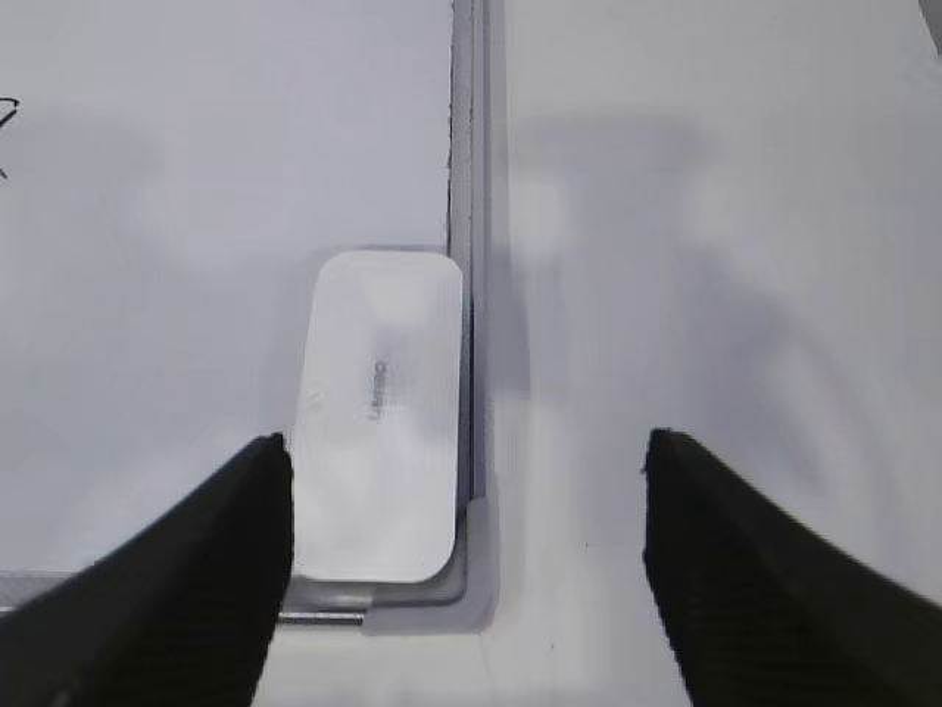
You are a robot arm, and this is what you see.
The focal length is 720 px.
What's the white eraser @ (374, 435)'s width?
roughly 0.060 meters

How long is the white eraser @ (374, 435) at its longest point?
roughly 0.132 meters

Can you tell how far the white eraser @ (374, 435) is from the camera?
roughly 0.266 meters

